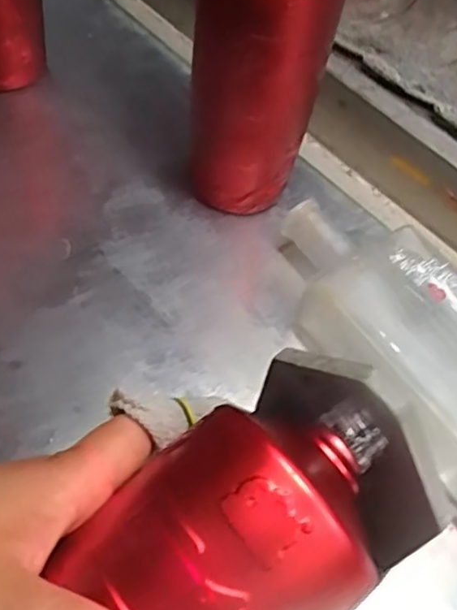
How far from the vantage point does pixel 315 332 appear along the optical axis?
364mm

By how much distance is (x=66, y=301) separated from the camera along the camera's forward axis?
1.236 ft

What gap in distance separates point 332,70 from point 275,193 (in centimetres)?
9.4

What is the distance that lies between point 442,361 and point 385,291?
5.0cm

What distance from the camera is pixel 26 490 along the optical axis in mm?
204

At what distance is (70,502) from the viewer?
208 mm

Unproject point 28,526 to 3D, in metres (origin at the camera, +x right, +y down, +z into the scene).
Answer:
(-0.063, 0.069, 0.198)

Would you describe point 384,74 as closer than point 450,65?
Yes

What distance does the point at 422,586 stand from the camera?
33.0 centimetres

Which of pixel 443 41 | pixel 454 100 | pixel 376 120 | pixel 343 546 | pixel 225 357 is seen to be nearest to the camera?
pixel 343 546

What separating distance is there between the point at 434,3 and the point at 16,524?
604 millimetres

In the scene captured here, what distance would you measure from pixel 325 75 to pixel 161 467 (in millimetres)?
305

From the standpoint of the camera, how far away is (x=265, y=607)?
0.206 metres

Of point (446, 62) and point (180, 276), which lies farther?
point (446, 62)

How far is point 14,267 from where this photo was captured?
380mm

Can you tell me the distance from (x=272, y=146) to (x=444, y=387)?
18.2 centimetres

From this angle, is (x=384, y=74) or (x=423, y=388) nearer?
(x=423, y=388)

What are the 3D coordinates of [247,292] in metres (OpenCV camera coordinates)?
(0.012, -0.008, 0.398)

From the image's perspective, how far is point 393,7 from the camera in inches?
22.91

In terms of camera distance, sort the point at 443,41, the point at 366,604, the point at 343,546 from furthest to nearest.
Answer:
the point at 443,41
the point at 366,604
the point at 343,546

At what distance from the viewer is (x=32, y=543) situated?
7.70 inches

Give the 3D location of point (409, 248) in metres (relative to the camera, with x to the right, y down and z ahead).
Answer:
(0.109, -0.034, 0.374)

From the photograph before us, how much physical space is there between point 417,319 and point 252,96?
0.166 meters
